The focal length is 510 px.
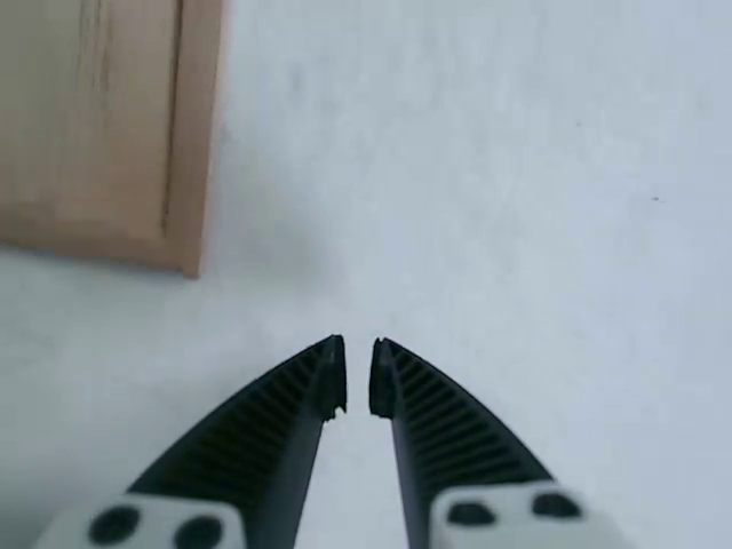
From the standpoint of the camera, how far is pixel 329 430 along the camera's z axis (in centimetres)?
16.5

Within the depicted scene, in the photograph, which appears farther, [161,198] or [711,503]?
[711,503]

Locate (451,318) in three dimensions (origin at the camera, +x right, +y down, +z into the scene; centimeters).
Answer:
(2.2, 1.3, 15.6)

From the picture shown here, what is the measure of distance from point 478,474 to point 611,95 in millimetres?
109

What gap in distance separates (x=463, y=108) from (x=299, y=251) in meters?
0.06

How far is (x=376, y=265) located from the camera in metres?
0.15

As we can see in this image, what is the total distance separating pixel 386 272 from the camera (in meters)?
0.15

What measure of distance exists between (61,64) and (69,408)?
3.88 inches

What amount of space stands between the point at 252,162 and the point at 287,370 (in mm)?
60

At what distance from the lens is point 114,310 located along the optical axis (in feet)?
0.49

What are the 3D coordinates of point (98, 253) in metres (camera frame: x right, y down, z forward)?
(-0.078, -0.006, 0.144)

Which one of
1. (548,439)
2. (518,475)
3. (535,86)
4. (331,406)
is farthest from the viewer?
(548,439)

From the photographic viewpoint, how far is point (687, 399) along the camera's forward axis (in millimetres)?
169

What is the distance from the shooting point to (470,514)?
0.07 m

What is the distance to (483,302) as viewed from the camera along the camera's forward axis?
0.15 m

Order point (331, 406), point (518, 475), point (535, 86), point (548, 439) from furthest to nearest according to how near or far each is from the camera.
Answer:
1. point (548, 439)
2. point (535, 86)
3. point (331, 406)
4. point (518, 475)

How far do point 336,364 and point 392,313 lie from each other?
0.137ft

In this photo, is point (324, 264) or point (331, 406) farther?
point (324, 264)

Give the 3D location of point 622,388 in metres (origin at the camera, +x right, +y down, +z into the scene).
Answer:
(0.079, 0.036, 0.166)

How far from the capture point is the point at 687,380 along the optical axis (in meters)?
0.17

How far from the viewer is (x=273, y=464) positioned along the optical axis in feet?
0.28

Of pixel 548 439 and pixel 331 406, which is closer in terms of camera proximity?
pixel 331 406
